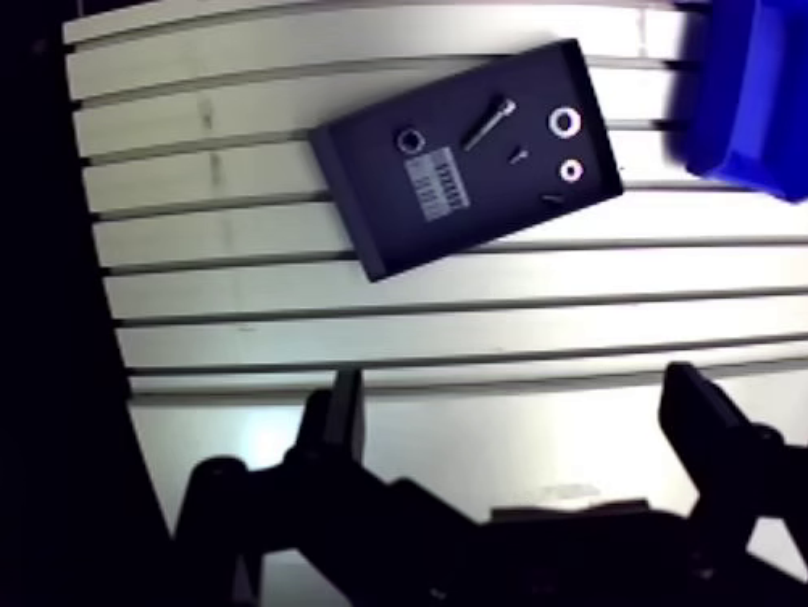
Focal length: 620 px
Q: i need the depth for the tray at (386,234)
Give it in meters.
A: 0.486 meters
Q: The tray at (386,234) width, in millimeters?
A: 129 millimeters
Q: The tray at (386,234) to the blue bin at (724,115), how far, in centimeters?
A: 27.8 centimeters
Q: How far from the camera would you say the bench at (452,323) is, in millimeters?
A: 523 millimeters
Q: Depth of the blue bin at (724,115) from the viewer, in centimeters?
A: 39.4 centimeters
